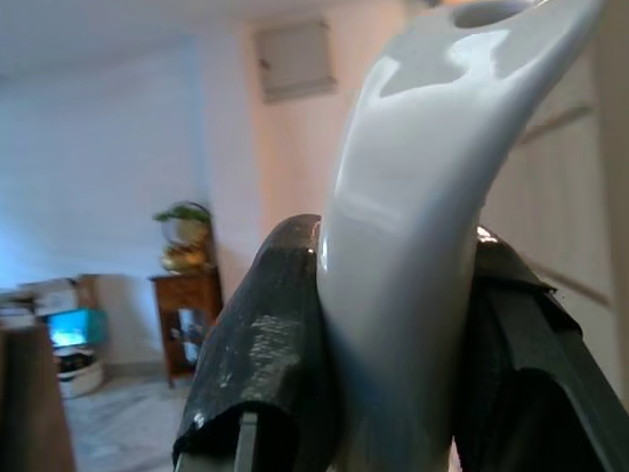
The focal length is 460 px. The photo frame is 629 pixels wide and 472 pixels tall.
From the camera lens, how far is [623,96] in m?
0.812

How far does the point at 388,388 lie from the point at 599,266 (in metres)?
0.964

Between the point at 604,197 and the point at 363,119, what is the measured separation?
3.097ft

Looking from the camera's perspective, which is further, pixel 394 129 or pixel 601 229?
pixel 601 229

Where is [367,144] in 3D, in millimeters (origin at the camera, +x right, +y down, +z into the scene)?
(7, -12, 60)

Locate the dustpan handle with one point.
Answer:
(444, 167)

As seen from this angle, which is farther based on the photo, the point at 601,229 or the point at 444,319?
the point at 601,229

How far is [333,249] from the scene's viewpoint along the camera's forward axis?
0.199 ft

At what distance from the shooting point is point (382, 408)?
6.3cm

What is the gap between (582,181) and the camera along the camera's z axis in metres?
0.892

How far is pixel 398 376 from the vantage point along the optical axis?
0.061 m

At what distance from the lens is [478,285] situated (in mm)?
65

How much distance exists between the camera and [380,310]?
0.190 ft

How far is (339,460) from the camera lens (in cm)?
6.8

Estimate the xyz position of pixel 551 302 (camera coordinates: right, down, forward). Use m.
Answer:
(0.032, 0.009, 0.063)

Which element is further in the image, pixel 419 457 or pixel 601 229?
pixel 601 229
